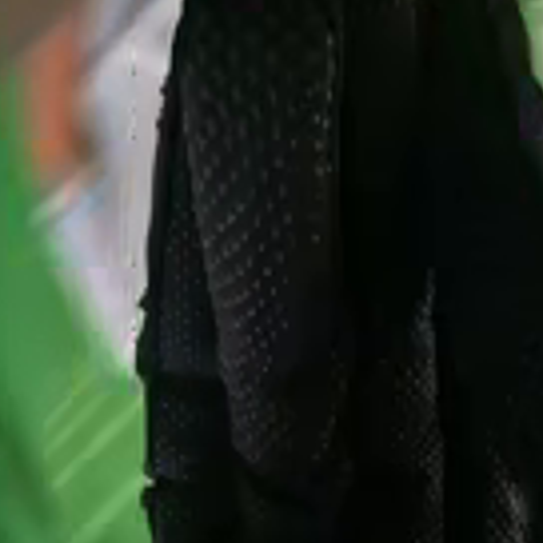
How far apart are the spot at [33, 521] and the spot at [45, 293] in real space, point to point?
30.1 cm.
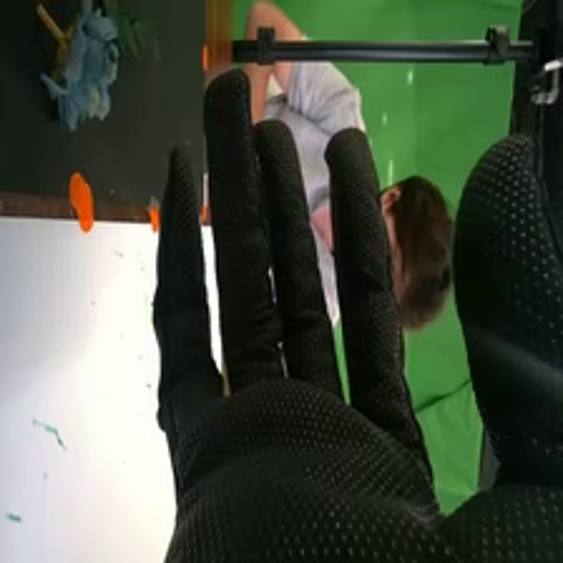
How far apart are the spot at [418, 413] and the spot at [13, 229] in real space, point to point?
147.2 cm.
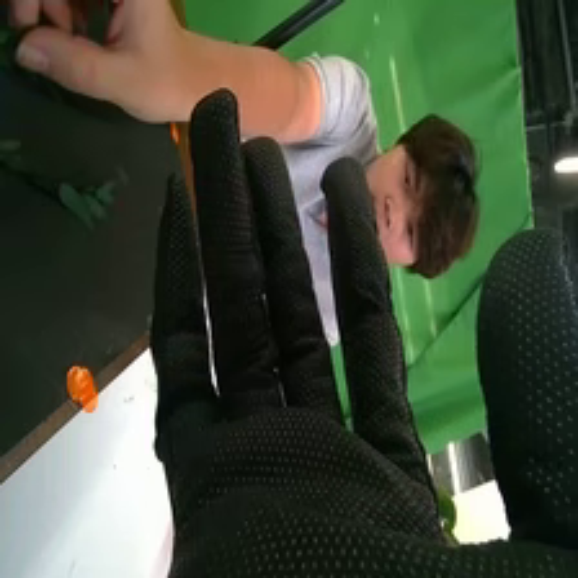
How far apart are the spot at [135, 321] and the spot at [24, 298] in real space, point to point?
7.8 cm.
